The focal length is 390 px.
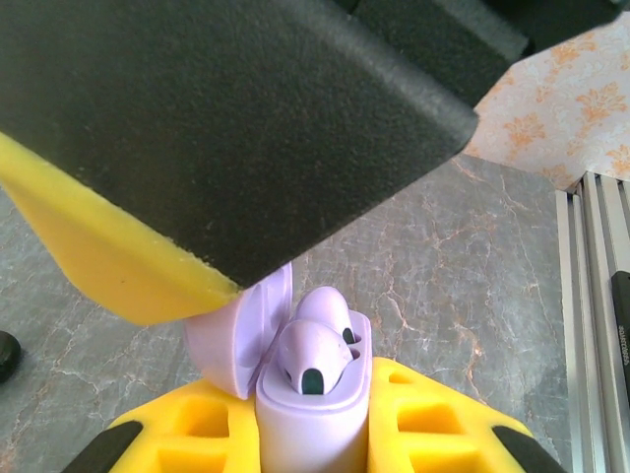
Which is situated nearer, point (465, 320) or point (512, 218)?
point (465, 320)

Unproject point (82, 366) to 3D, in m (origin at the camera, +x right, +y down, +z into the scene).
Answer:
(-0.179, 0.101, 0.300)

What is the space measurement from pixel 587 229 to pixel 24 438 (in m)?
0.61

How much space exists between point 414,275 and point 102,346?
293mm

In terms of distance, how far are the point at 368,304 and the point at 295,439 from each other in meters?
0.31

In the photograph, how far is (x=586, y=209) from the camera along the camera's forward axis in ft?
1.70

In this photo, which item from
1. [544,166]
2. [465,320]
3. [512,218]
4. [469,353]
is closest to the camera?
[469,353]

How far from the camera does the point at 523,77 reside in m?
0.53

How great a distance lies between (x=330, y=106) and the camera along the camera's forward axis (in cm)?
4.2

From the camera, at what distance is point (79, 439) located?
26.4cm

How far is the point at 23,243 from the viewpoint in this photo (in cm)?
38.3

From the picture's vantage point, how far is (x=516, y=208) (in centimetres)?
49.3

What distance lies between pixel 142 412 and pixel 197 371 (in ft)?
0.85

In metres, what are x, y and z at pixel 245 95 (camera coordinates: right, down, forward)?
(-0.007, -0.015, 0.042)

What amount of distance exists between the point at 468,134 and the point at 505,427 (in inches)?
1.83

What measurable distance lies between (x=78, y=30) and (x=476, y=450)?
7.3 cm

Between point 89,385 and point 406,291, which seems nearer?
point 89,385

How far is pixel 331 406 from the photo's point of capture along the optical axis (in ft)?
0.20

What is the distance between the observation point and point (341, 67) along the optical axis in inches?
1.60

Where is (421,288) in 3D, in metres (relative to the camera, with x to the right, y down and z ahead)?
(0.111, 0.051, 0.385)

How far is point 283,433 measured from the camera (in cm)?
6.1

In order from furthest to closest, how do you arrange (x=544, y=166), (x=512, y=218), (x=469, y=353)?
(x=544, y=166) → (x=512, y=218) → (x=469, y=353)

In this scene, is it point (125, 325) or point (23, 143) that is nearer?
point (23, 143)
